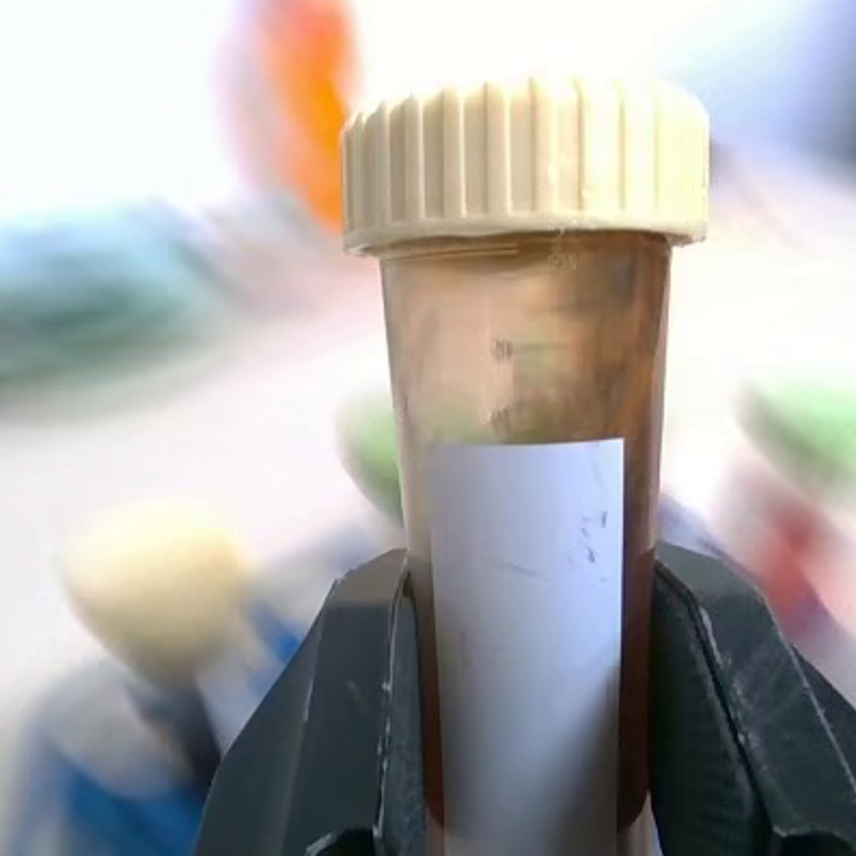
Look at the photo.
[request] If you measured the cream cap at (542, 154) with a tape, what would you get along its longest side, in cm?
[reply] 3.1 cm
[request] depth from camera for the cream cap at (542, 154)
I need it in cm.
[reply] 6.5 cm
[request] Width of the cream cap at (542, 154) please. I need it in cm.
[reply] 1.1 cm
